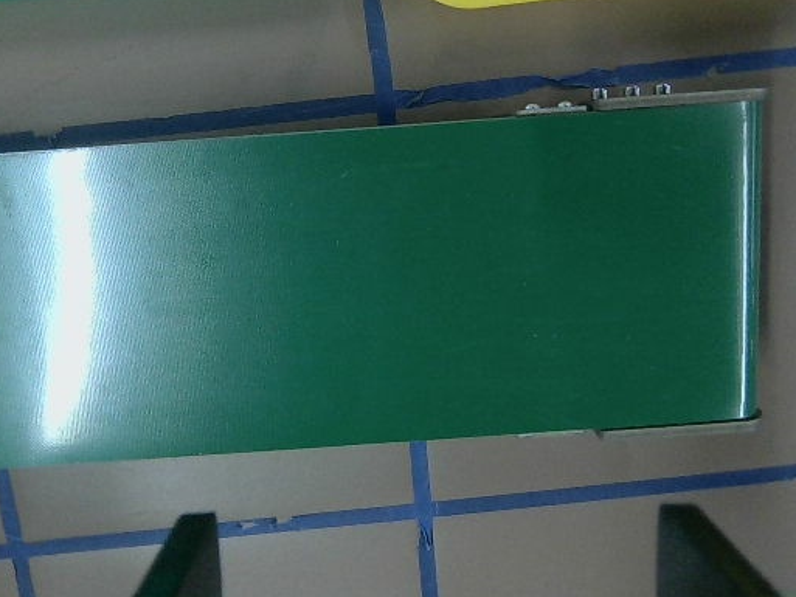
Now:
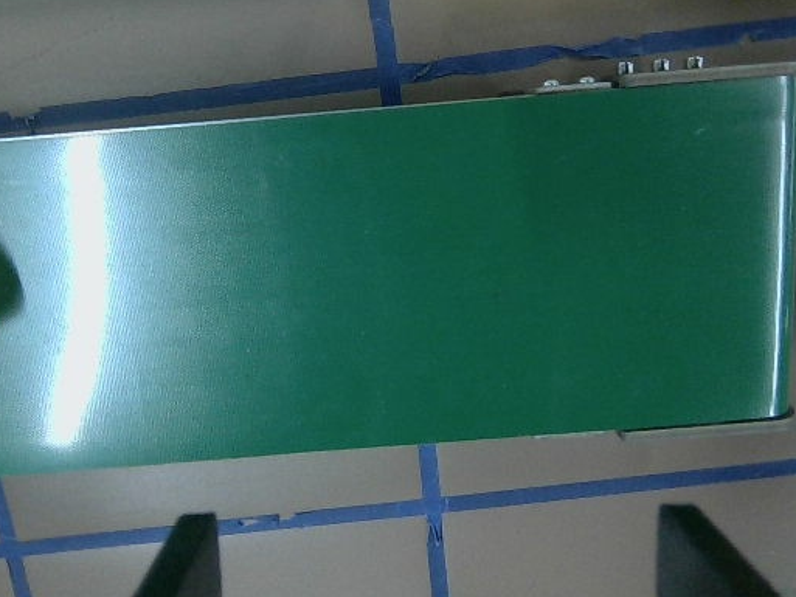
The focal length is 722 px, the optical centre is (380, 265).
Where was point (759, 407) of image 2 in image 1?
[729, 408]
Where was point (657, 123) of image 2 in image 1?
[628, 143]
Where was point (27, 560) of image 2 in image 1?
[32, 561]
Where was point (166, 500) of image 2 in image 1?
[168, 501]
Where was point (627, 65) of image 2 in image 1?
[601, 91]
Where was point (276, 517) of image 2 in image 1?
[274, 520]
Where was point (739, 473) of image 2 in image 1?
[716, 481]
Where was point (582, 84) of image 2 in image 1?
[560, 108]
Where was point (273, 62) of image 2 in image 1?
[279, 88]
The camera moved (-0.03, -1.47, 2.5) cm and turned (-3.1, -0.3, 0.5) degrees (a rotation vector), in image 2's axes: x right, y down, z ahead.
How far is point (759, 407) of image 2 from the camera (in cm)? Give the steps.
In image 1: (729, 408)
Lens distortion: small
Corrected for the turn = (729, 408) rotated by (3.1, 0.3, -0.5) degrees = (732, 365)
Shift in y = 365 − 407 = -42 px
Pixels from centre = 365 − 265 = 100 px
Depth = (focal length × move down − pixels from centre × move ahead) / shift = (722 × (-1.47) − 100 × 2.5) / (-42) = (-1061.34 − 250) / (-42) = -1311.34 / (-42) = 31.2 cm
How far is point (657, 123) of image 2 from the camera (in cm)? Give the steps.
In image 1: (628, 143)
Lens distortion: small
Corrected for the turn = (628, 143) rotated by (3.1, 0.3, -0.5) degrees = (634, 100)
Shift in x = 634 − 657 = -23 px
Pixels from centre = 634 − 380 = 254 px
Depth = (focal length × move right − pixels from centre × move ahead) / shift = (722 × (-0.03) − 254 × 2.5) / (-23) = (-21.66 − 635) / (-23) = -656.66 / (-23) = 28.6 cm
